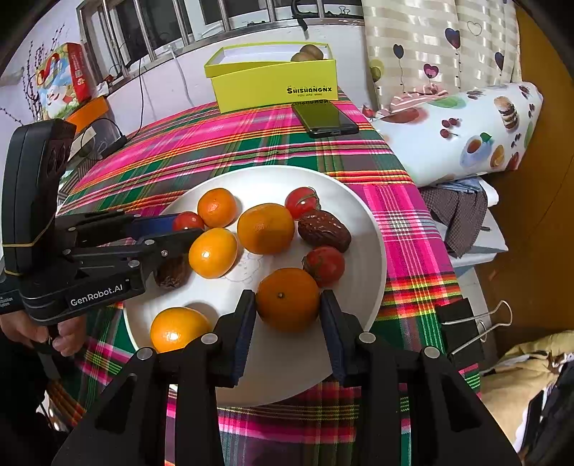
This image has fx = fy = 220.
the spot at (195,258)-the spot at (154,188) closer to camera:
The spot at (195,258)
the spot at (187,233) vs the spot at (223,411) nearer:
The spot at (223,411)
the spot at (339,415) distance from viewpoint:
9.1 centimeters
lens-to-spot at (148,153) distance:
37.4 centimeters
